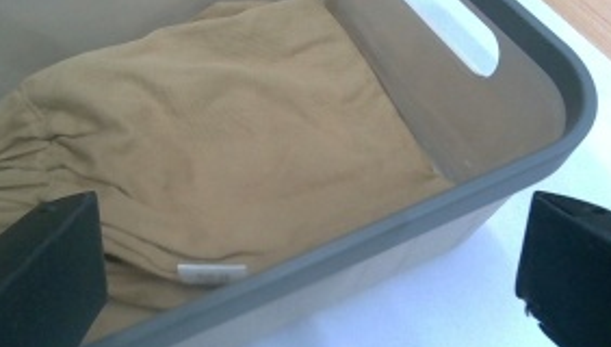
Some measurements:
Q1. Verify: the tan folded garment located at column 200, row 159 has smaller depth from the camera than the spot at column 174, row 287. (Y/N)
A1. N.

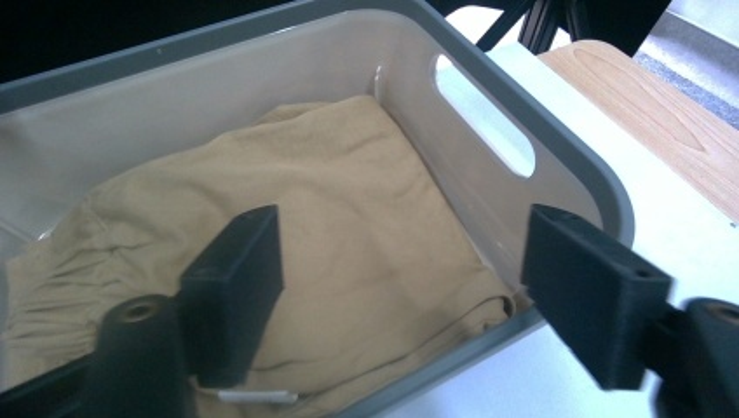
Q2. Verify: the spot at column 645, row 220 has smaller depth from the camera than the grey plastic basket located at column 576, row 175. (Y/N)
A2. N.

